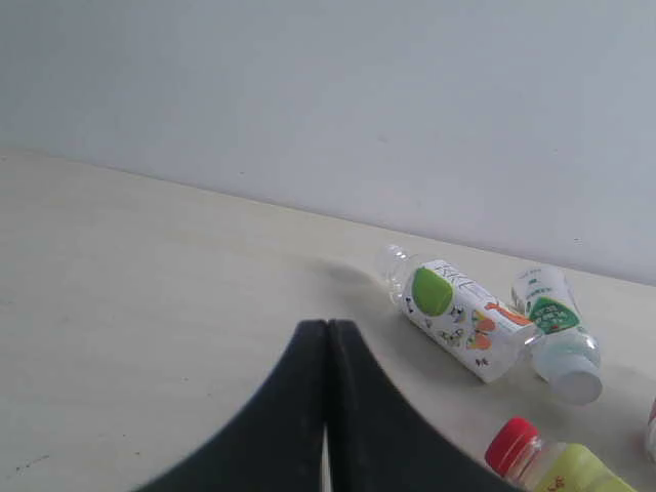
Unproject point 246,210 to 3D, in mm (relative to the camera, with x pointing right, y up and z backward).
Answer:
(-108, 17, -683)

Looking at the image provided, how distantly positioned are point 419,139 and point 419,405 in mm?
381

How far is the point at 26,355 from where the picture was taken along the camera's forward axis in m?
0.375

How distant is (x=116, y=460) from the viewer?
0.319 metres

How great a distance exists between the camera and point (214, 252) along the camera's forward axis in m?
0.565

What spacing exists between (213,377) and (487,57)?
0.503m

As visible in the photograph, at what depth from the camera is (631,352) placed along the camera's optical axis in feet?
1.929

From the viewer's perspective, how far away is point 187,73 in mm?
639

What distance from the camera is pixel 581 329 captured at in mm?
442

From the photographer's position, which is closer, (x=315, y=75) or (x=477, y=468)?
(x=477, y=468)

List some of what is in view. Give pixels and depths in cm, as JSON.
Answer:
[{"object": "white-green bottle", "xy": [456, 319], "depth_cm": 46.2}]

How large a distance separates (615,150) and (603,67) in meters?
0.122

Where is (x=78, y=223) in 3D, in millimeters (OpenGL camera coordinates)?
(-269, -1, -552)

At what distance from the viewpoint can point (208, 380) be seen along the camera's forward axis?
0.395m

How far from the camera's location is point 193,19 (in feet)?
1.999

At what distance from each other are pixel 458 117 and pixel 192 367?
0.472 metres

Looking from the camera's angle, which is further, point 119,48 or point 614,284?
point 614,284

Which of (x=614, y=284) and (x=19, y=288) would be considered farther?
(x=614, y=284)
